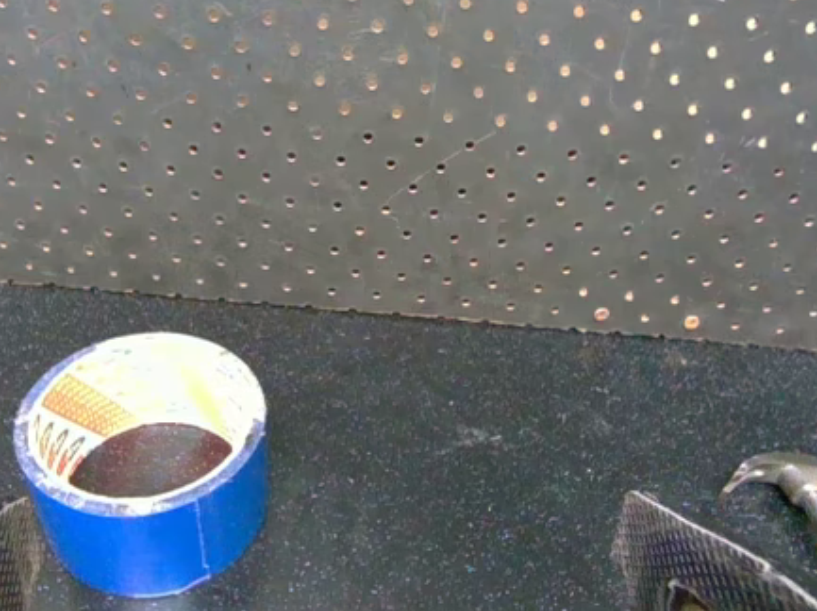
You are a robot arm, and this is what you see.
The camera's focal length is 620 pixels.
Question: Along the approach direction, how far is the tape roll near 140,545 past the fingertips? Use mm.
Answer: 58 mm

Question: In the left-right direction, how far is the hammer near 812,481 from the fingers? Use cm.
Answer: Right by 19.5 cm

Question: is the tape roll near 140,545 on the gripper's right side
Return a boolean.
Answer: False

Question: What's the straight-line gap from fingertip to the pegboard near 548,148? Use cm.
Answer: 25.8 cm

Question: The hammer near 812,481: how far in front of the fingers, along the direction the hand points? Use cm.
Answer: 12.1 cm

